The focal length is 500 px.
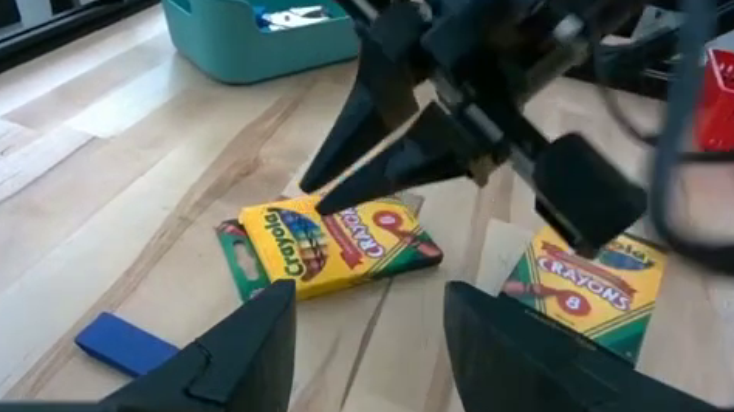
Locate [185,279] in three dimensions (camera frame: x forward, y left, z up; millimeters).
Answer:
(258, 97, -39)

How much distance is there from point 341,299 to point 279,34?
0.818 feet

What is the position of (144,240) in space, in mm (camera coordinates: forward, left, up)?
(275, 127, -20)

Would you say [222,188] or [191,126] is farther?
[191,126]

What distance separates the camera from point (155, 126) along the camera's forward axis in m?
0.364

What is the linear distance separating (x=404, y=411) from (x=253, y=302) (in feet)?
0.507

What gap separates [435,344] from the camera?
0.831 ft

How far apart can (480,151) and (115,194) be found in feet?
0.739

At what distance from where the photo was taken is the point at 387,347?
0.247 metres

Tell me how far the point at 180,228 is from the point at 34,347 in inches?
3.88

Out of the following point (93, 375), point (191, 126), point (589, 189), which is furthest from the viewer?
point (191, 126)

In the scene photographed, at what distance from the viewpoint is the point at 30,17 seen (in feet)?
7.762

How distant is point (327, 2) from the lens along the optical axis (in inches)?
21.65

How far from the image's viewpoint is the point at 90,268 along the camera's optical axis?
0.829 feet

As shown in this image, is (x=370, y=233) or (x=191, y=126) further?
(x=191, y=126)

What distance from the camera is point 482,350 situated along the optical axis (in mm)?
87

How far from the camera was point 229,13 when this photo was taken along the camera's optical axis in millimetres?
377

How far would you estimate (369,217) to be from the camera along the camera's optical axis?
0.304 metres

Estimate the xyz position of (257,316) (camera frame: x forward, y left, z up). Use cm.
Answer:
(8.5, 1.9, -1.9)

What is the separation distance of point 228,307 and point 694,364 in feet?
0.793

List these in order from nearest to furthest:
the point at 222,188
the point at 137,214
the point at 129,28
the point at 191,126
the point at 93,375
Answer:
1. the point at 93,375
2. the point at 137,214
3. the point at 222,188
4. the point at 191,126
5. the point at 129,28

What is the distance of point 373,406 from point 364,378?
0.014 meters
